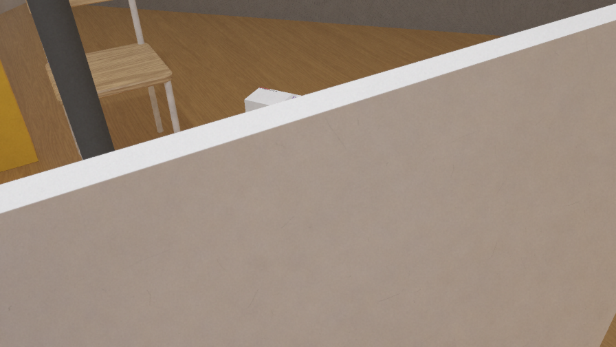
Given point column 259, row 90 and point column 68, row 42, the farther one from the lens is point column 259, row 90.
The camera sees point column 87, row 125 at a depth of 76.3 cm.
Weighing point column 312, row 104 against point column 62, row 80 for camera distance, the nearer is point column 312, row 104.
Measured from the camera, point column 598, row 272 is 56.7 cm away.
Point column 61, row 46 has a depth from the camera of 69.3 cm.
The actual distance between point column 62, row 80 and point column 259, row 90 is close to 45.3 cm.
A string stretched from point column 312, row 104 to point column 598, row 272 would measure 46.1 cm.
